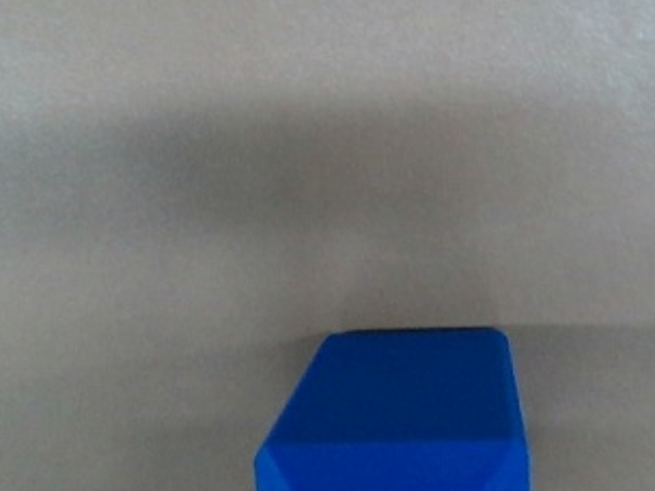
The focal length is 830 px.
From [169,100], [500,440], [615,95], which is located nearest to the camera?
[500,440]

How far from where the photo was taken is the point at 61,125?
0.214 m

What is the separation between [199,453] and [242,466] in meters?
0.012

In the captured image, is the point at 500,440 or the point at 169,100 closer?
the point at 500,440

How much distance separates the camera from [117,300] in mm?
220

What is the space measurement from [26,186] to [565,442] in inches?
5.87

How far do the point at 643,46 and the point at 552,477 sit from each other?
4.32 inches

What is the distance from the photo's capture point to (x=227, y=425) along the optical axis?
221 millimetres

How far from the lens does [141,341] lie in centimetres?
22.1

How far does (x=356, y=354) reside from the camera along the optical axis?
7.42 inches

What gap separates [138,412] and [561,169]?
0.409 ft

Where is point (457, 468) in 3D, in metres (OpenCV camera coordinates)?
(0.021, 0.036, 0.132)

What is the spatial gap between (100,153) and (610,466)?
15.0 cm

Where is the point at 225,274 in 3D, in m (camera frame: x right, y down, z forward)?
(-0.025, 0.007, 0.213)

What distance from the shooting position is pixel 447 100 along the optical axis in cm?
19.5

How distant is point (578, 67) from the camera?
188 mm

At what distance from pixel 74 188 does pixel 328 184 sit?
6.3 cm

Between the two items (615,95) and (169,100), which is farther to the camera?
(169,100)

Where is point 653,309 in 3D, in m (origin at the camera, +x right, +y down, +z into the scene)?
(0.080, 0.016, 0.195)

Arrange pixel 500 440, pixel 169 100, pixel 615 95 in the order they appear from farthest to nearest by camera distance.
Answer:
pixel 169 100
pixel 615 95
pixel 500 440

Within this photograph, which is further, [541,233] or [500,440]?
[541,233]

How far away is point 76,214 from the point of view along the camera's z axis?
0.218 metres

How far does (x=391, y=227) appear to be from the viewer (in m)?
0.203
